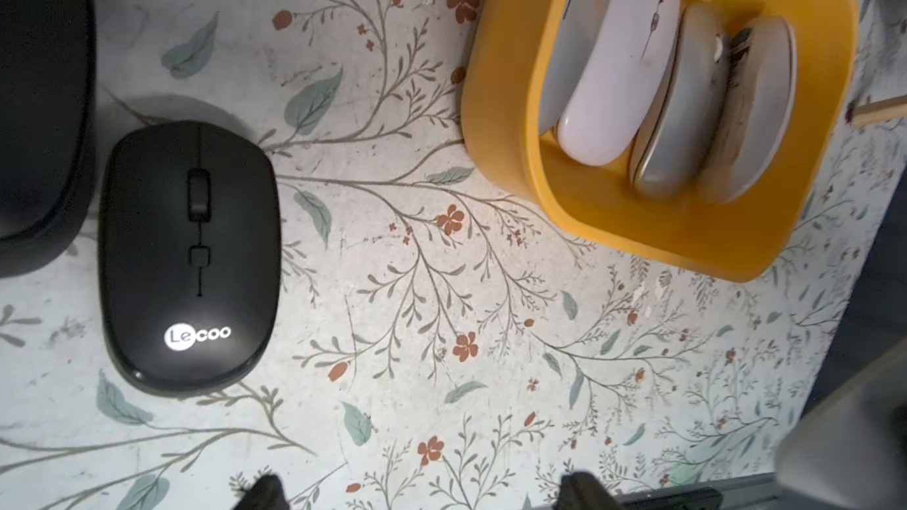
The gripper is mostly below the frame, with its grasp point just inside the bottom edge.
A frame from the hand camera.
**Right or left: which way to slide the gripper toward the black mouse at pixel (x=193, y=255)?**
left

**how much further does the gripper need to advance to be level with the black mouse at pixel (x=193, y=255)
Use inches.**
2.6

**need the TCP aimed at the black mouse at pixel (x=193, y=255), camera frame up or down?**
up

